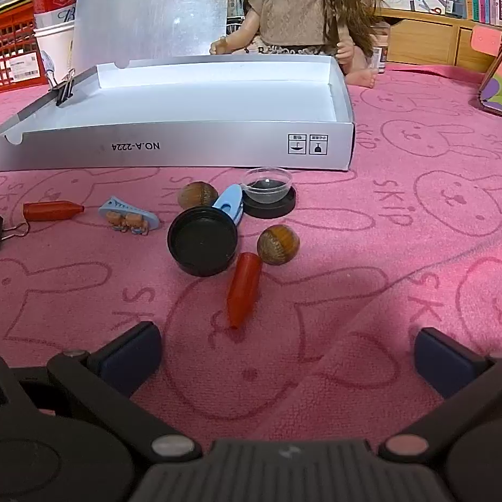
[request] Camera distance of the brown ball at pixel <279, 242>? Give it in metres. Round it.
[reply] ~0.19 metres
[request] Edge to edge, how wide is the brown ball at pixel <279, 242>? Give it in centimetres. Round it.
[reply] ~2 centimetres
